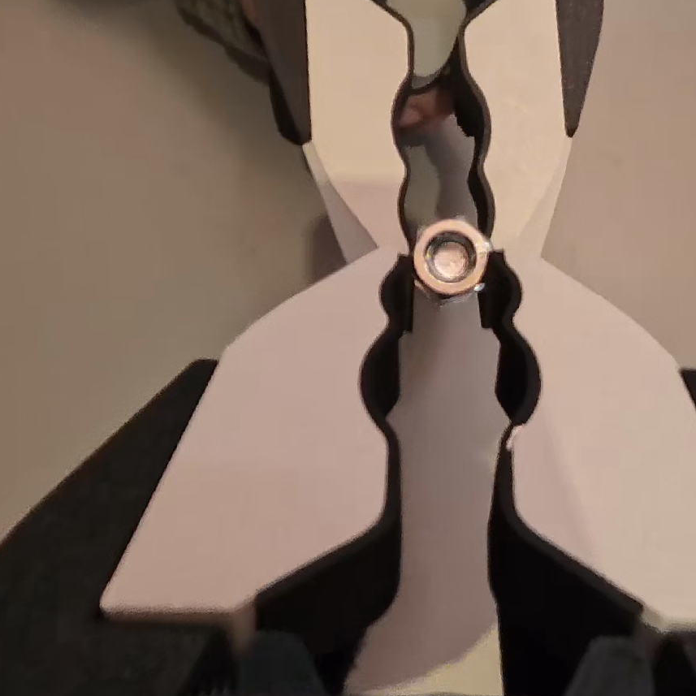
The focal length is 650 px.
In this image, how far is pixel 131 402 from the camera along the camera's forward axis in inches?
11.26

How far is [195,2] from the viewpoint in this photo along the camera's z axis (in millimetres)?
262

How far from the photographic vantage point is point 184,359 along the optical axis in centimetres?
28.7

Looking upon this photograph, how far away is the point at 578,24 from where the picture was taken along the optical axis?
0.17 meters
